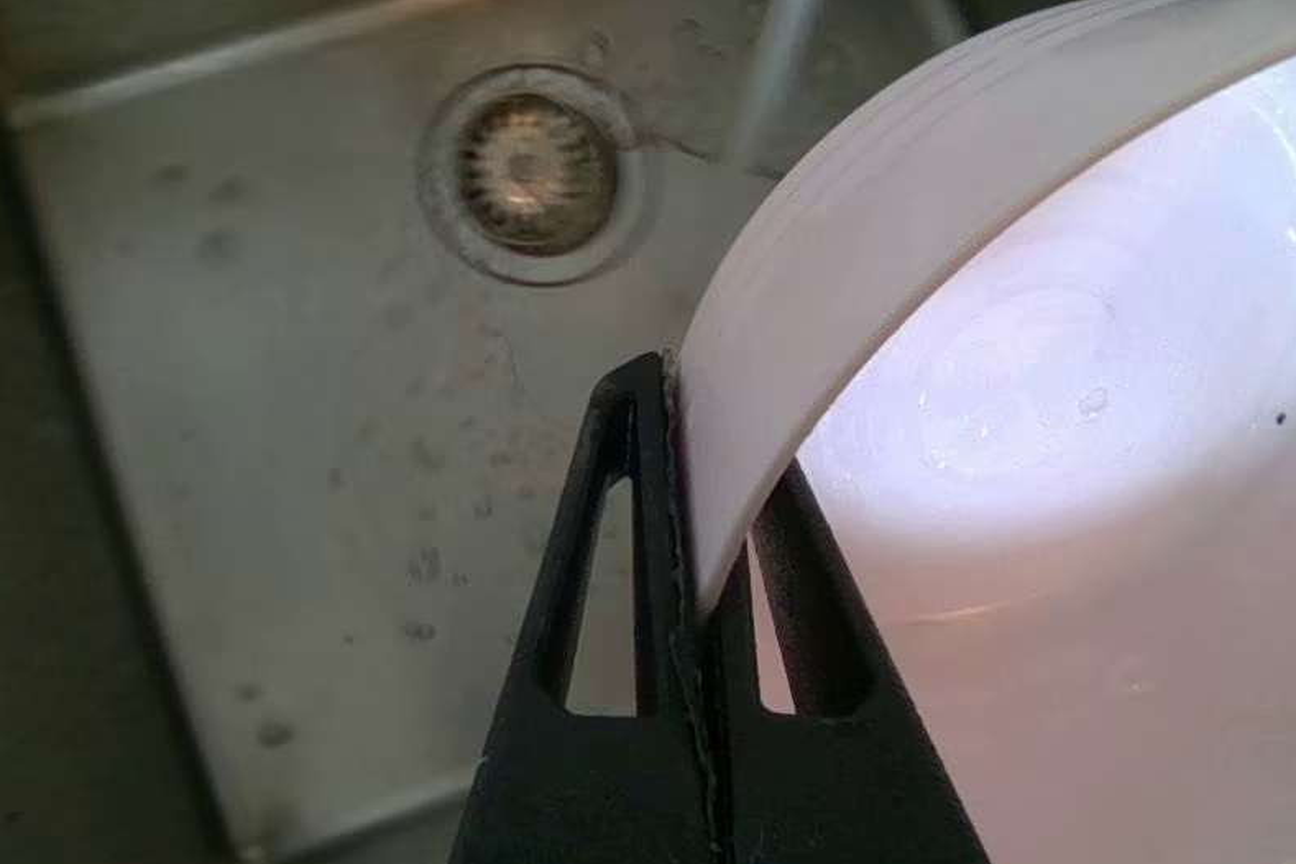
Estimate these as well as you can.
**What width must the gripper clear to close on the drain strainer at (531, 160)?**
Roughly 11.5cm.

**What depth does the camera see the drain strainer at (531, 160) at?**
The drain strainer at (531, 160) sits about 54.3cm away.

